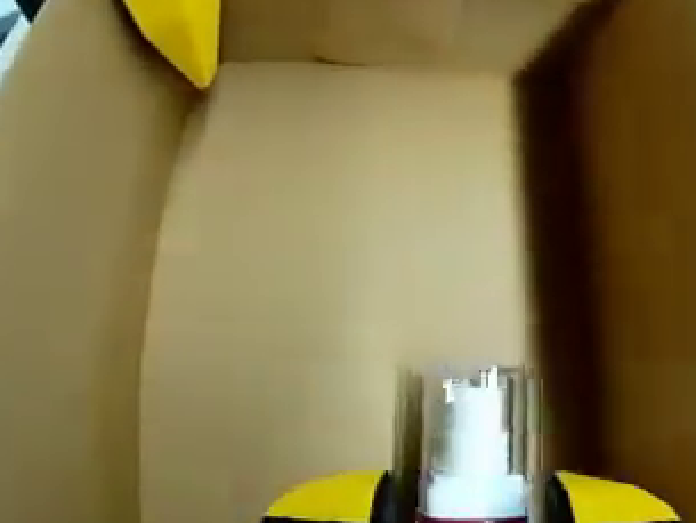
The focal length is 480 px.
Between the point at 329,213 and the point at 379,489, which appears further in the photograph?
the point at 329,213

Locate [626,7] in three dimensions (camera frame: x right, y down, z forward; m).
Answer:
(0.083, -0.082, 0.117)

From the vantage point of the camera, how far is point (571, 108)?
160 millimetres

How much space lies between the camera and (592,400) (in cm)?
13.6

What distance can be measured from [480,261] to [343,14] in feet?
0.312

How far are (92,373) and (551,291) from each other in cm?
14.2

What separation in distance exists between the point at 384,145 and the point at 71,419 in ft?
0.434

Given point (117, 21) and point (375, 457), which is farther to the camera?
point (375, 457)

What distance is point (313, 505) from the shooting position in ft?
0.296

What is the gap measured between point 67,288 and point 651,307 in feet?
0.498

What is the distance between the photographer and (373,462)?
0.446 feet

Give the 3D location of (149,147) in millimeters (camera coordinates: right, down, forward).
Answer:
(-66, -36, 145)

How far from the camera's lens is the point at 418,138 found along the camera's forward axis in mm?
167

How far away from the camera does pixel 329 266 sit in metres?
0.155

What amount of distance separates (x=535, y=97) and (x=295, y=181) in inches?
3.85

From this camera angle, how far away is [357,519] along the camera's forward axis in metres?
0.085

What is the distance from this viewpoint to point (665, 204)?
0.348ft

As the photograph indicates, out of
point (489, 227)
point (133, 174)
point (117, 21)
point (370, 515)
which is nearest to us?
point (370, 515)

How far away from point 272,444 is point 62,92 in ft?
0.369

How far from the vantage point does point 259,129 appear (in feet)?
0.559

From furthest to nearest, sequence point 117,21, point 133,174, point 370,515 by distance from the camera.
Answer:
1. point 133,174
2. point 117,21
3. point 370,515

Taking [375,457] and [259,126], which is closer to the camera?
[375,457]

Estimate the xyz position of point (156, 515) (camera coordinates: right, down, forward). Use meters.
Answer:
(-0.066, 0.080, 0.132)
